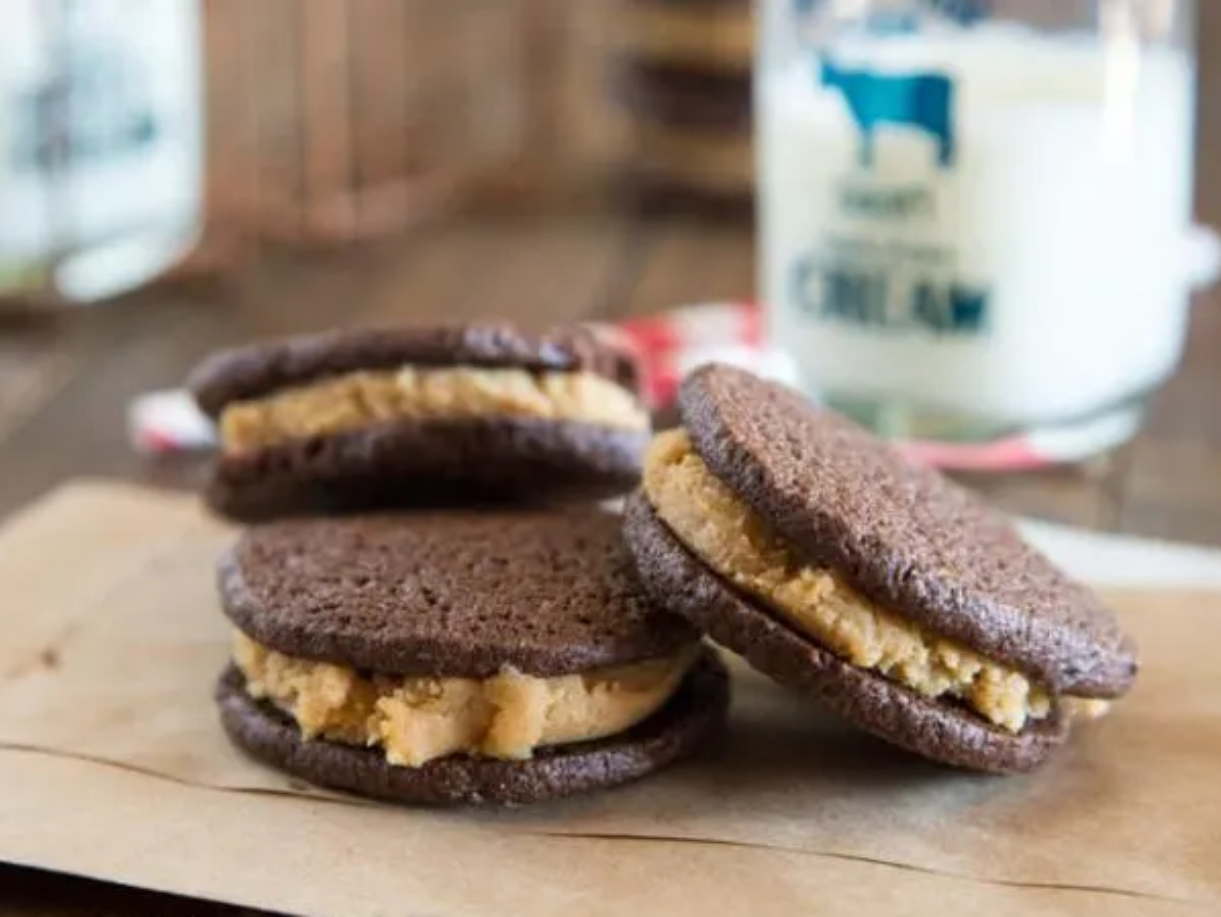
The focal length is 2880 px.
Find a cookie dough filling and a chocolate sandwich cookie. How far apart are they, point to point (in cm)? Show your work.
Cookie dough filling: at (458, 705), depth ≈ 35.0 cm
Chocolate sandwich cookie: at (866, 578), depth ≈ 34.2 cm
Gap across the image ≈ 5.1 cm
Depth gap = 35.0 - 34.2 = 0.8 cm
Total distance = √(gap across the image² + depth gap²) = √(5.1² + 0.8²) = 5.2 cm
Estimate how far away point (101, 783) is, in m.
0.36
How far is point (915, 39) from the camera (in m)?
0.48
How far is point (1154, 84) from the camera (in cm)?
47.7
